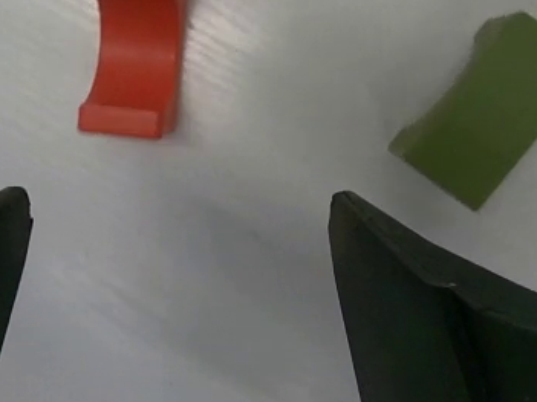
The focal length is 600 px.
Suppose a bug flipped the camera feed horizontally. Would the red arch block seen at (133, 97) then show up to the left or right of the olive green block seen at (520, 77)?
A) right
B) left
A) right
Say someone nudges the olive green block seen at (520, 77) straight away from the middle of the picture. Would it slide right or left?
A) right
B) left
A) right
